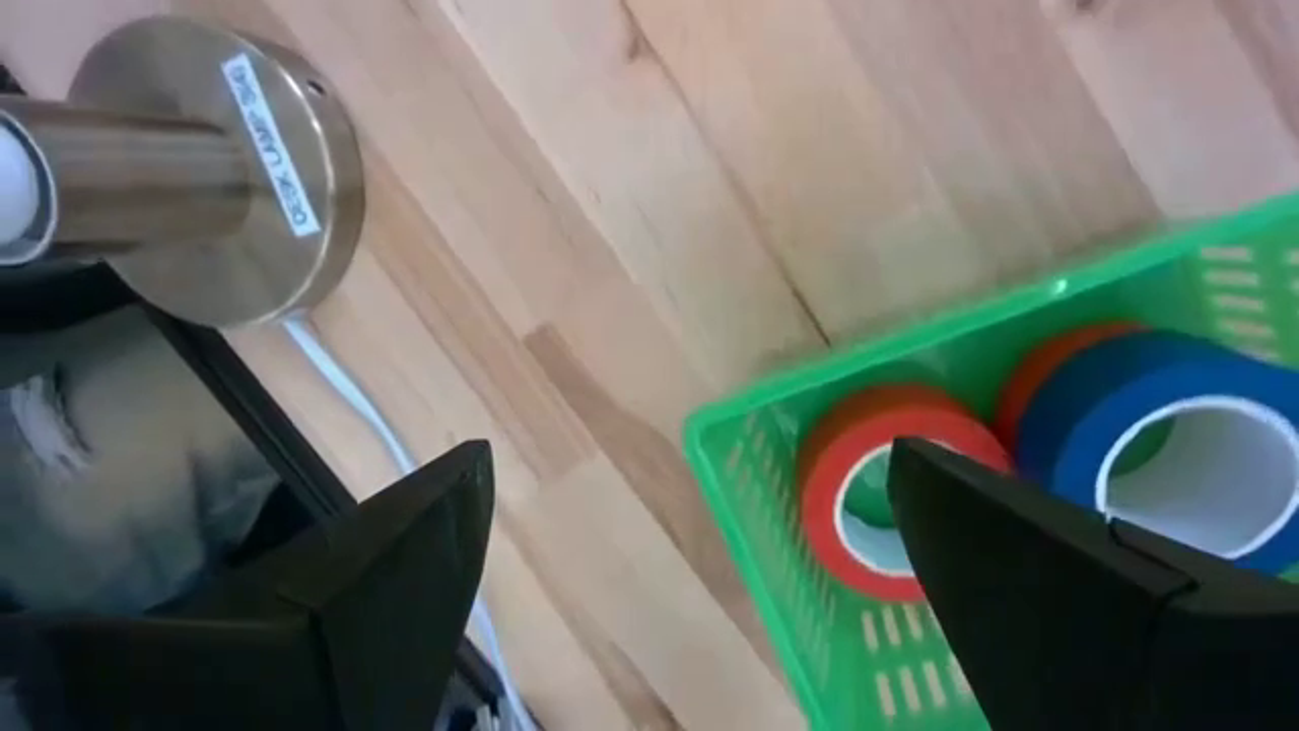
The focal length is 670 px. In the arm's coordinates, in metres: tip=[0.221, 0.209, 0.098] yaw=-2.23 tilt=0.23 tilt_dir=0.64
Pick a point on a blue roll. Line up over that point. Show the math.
Blue roll: pixel (1166, 439)
Going straight down, the gripper lands at: (756, 323)
Gap right in the picture ~ 0.119 m
Gap up in the picture ~ -0.027 m
Picture right, in the arm's axes = (cos(yaw), sin(yaw)) = (cos(-2.23), sin(-2.23)) = (-0.612, -0.790)
Picture up, in the arm's axes = (-sin(yaw), cos(yaw)) = (0.790, -0.612)
Move = gap right * picture right + gap up * picture up = 0.119 * (-0.612, -0.790) + (-0.027) * (0.790, -0.612) = (-0.094, -0.077) m
New position = tip + move = (0.221, 0.209) + (-0.094, -0.077) = (0.127, 0.132) m
Distance to move = sqrt((-0.094)**2 + (-0.077)**2) = 0.122 m
Lined up already (within 0.02 m)? 0.122 >= 0.02, so no
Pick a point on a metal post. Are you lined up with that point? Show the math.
Metal post: pixel (203, 141)
Going straight down, the gripper lands at: (756, 323)
Gap right in the picture ~ -0.164 m
Gap up in the picture ~ 0.056 m
Picture right, in the arm's axes = (cos(yaw), sin(yaw)) = (cos(-2.23), sin(-2.23)) = (-0.612, -0.790)
Picture up, in the arm's axes = (-sin(yaw), cos(yaw)) = (0.790, -0.612)
Move = gap right * picture right + gap up * picture up = -0.164 * (-0.612, -0.790) + 0.056 * (0.790, -0.612) = (0.145, 0.095) m
New position = tip + move = (0.221, 0.209) + (0.145, 0.095) = (0.366, 0.304) m
Distance to move = sqrt(0.145**2 + 0.095**2) = 0.173 m
Lined up (within 0.02 m)? 0.173 >= 0.02, so no
